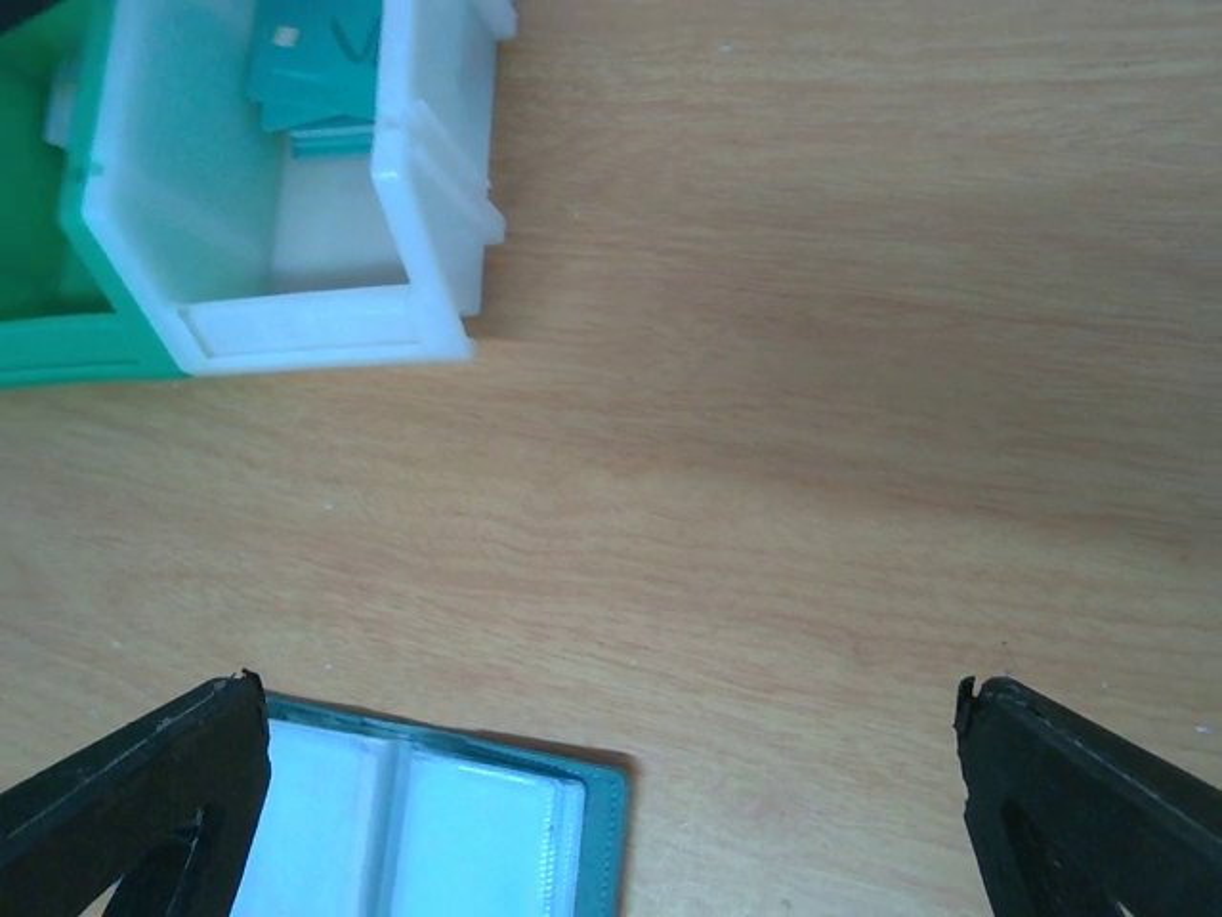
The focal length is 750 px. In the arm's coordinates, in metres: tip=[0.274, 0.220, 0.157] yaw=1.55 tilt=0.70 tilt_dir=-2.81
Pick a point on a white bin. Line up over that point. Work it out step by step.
White bin: pixel (264, 258)
Where the gripper would land: (746, 651)
Offset right in the image ≈ -0.192 m
Offset up in the image ≈ 0.155 m
Image right, in the arm's axes = (cos(yaw), sin(yaw)) = (cos(1.55), sin(1.55)) = (0.021, 1.000)
Image up, in the arm's axes = (-sin(yaw), cos(yaw)) = (-1.000, 0.021)
Move = offset right × image right + offset up × image up = -0.192 × (0.021, 1.000) + 0.155 × (-1.000, 0.021) = (-0.159, -0.189) m
Target = tip + move = (0.274, 0.220) + (-0.159, -0.189) = (0.115, 0.031) m
Distance to move = √((-0.159)² + (-0.189)²) = 0.247 m
Lined up already (within 0.02 m)? 0.247 ≥ 0.02, so no
